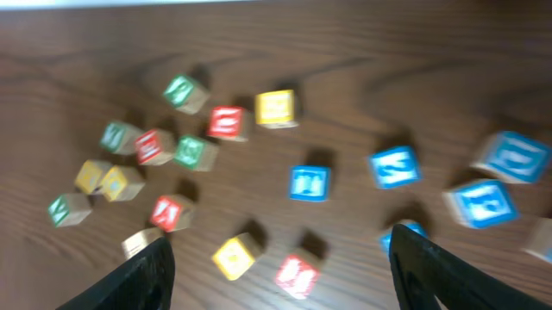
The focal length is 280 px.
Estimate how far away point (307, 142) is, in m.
0.286
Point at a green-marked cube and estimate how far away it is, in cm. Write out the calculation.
Location: (196, 151)
Edge pixels: (178, 147), (214, 159)
Size in the image = √((214 - 178)² + (159 - 147)²) = 38 px
Real size ≈ 4.0 cm
Depth = focal length · real size / size in the image = 280 · 4.0 / 38 = 29.5 cm
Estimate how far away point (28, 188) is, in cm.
40.7
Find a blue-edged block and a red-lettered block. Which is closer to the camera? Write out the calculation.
Blue-edged block: at (393, 163), depth ≈ 23.1 cm
Red-lettered block: at (230, 117), depth ≈ 28.3 cm
Comparison: 23.1 < 28.3
Closer: blue-edged block
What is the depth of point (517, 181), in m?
0.209
